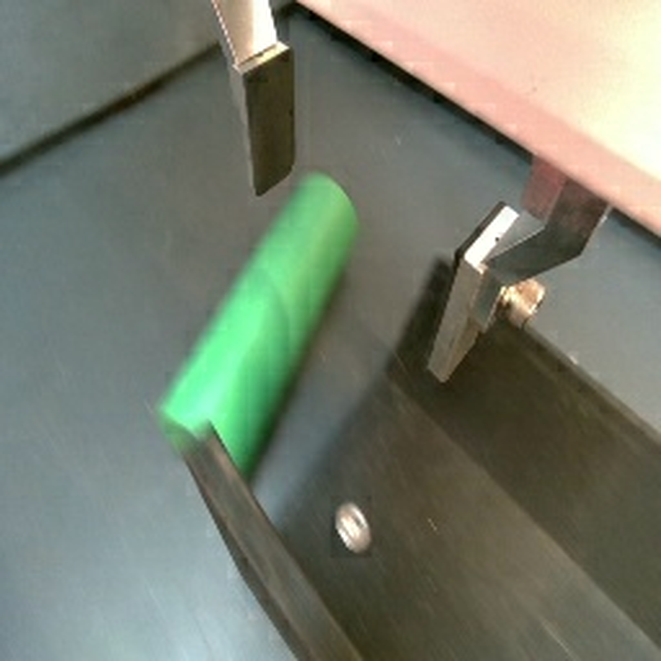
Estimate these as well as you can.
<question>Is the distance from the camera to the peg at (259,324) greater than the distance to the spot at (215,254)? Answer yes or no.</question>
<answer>no</answer>
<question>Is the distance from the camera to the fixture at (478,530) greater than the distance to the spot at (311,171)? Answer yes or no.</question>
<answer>no</answer>
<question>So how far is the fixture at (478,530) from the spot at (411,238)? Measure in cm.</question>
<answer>11.2 cm</answer>
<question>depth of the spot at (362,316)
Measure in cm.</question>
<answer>18.3 cm</answer>
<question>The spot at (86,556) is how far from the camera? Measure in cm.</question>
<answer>13.4 cm</answer>
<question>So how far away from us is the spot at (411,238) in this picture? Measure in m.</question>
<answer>0.206 m</answer>
